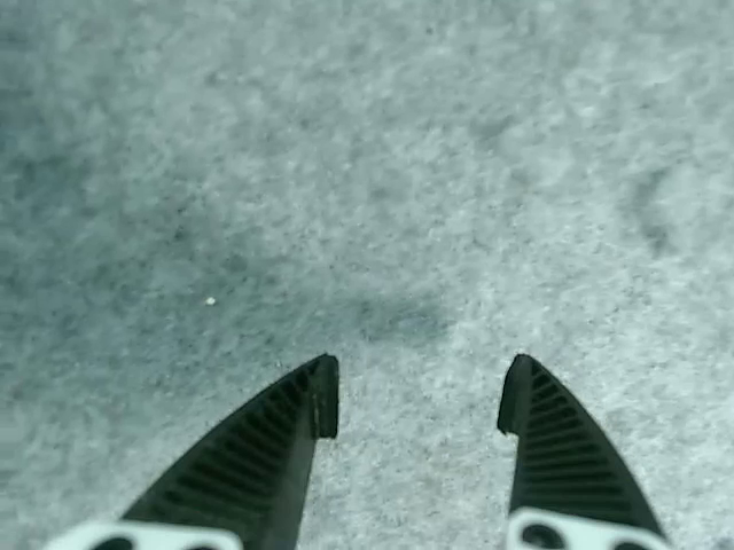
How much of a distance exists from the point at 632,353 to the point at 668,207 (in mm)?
42

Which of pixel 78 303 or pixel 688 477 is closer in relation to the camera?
pixel 78 303

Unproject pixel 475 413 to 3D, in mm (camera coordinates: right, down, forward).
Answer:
(27, 39, 146)

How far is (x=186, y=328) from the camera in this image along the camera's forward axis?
0.433 feet

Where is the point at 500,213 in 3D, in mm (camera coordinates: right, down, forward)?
(32, -16, 137)

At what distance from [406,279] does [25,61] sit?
101 millimetres

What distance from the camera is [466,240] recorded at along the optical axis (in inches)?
5.39

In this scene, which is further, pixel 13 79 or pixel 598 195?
pixel 598 195

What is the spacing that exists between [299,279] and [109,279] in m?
0.046

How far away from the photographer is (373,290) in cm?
13.6

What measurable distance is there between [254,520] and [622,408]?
11.6 centimetres

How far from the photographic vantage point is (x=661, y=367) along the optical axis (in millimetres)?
151

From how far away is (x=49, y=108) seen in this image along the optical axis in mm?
117

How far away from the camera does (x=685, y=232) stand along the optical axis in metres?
0.144

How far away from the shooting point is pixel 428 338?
0.462 ft

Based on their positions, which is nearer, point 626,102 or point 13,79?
point 13,79

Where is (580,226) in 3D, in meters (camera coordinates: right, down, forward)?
(0.054, -0.013, 0.140)

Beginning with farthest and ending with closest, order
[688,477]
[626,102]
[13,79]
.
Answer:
[688,477] > [626,102] > [13,79]

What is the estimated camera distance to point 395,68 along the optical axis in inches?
4.97

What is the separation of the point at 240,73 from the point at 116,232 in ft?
0.158

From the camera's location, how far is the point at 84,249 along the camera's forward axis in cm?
12.5

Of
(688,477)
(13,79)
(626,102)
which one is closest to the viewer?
(13,79)

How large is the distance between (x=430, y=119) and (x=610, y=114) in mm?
48
